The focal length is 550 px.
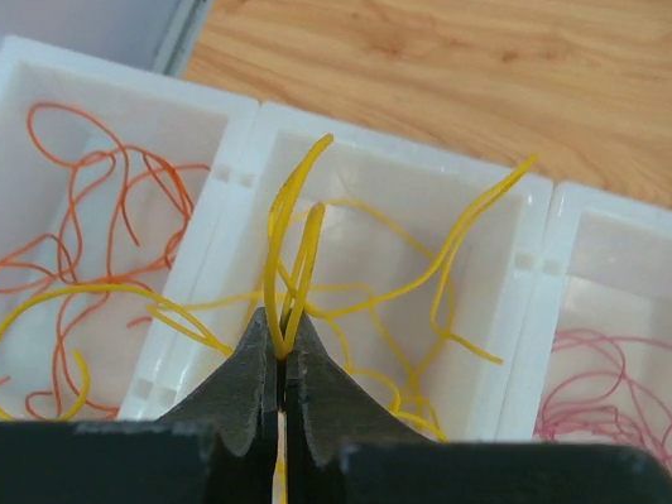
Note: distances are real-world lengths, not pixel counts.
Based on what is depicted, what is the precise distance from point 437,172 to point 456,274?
0.268 ft

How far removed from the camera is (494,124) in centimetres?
31.0

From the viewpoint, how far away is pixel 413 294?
28.3 centimetres

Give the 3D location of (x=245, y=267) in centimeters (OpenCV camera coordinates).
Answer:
(-3.6, 0.6, 21.4)

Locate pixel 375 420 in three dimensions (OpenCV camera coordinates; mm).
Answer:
(6, 24, 79)

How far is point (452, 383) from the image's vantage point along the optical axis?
0.246 m

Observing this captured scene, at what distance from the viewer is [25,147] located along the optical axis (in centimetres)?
24.2

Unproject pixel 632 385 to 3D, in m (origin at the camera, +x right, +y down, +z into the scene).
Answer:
(0.142, 0.065, 0.275)

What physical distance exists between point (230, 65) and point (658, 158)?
24.1 centimetres

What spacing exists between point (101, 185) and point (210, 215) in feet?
0.353

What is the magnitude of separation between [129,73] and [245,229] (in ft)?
0.288

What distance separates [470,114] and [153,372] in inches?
8.61

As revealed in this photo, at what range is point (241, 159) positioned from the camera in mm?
217

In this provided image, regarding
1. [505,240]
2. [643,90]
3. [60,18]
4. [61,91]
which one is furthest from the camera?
[643,90]

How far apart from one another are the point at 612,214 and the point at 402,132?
126 millimetres

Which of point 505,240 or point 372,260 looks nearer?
point 505,240

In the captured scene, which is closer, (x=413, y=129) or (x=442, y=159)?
(x=442, y=159)

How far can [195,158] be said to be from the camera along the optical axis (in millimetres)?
264

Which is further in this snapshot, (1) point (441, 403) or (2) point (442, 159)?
(1) point (441, 403)

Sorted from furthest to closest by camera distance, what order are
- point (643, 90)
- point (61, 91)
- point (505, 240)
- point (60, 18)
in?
point (643, 90)
point (60, 18)
point (61, 91)
point (505, 240)

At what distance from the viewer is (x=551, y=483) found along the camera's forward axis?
1.31 inches

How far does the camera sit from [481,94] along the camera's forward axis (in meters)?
0.314

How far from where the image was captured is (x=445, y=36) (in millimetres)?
323
